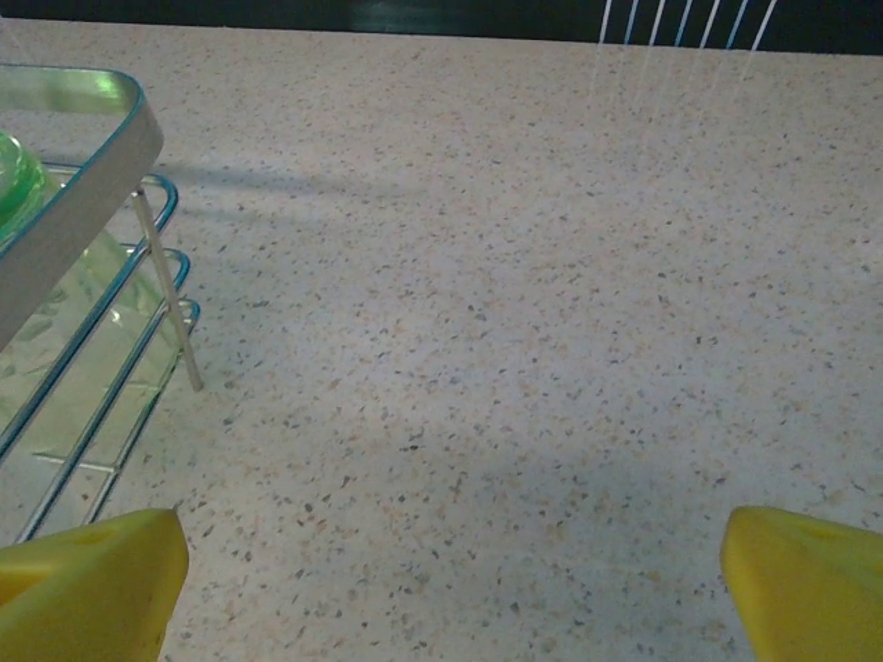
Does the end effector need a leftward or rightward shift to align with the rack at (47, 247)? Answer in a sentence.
Relative to the gripper, the rack is on the left.
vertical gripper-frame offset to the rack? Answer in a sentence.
In the wrist view, the vertical jog that puts the tool tip in line with the rack is 3.7 cm up.
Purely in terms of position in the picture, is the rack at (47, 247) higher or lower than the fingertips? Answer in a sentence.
The rack at (47, 247) is higher in the picture.
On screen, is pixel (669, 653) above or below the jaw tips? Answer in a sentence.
Pixel (669, 653) appears below the jaw tips in the picture.
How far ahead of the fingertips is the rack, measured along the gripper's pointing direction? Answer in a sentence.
For the fingertips to be even with the rack, the arm must advance 4.9 cm.
